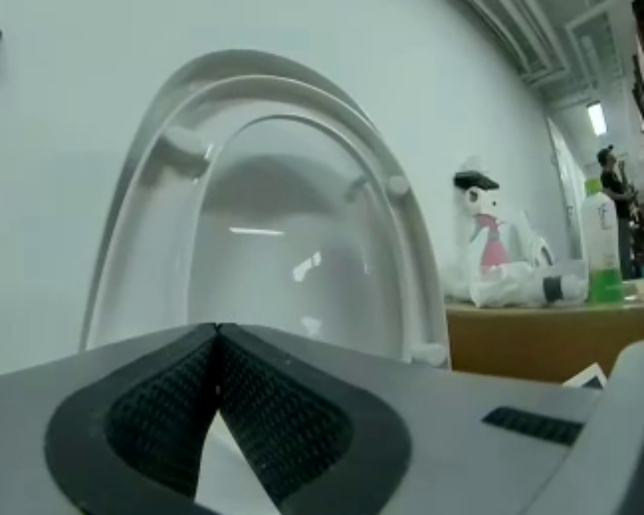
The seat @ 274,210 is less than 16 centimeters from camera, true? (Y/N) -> N
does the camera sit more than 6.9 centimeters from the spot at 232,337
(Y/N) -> Y
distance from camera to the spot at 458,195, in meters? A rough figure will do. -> 1.37 meters
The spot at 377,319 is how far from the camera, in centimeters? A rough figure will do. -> 41 centimeters
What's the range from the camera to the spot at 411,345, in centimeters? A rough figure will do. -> 40 centimeters
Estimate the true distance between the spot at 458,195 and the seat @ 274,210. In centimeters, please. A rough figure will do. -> 124 centimeters
